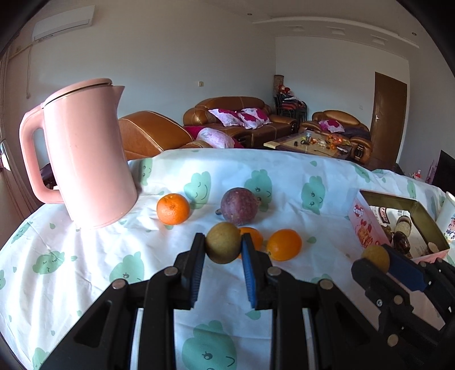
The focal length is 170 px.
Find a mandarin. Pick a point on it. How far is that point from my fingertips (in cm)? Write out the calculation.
Where the fingertips would meet: pixel (222, 240), depth ≈ 13.1 cm
Mandarin: pixel (173, 208), depth ≈ 21.7 cm
Ahead = object depth - fingertip depth = 21.7 - 13.1 = 8.6 cm
Right of the fingertips ≈ -6.3 cm
Down from the fingertips ≈ -1.7 cm
Distance = √(ahead² + right² + down²) = √(8.6² + (-6.3)² + (-1.7)²) = 10.8 cm
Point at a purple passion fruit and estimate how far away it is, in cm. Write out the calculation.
Location: (239, 205)
Edge pixels: (222, 197), (256, 214)
Span in the image = √((256 - 222)² + (214 - 197)²) = 38 px
Physical span ≈ 4.7 cm
Distance = focal length × physical span / span in the image = 170 × 4.7 / 38 = 21.0 cm
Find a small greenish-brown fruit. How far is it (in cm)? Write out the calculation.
Location: (223, 246)
Edge pixels: (223, 221), (223, 263)
Span in the image = 263 - 221 = 42 px
Physical span ≈ 2.8 cm
Distance = focal length × physical span / span in the image = 170 × 2.8 / 42 = 11.3 cm
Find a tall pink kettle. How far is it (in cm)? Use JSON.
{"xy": [88, 168], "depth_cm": 18.4}
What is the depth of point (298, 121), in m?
3.409
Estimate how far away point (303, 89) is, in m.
3.375
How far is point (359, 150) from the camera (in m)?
2.366
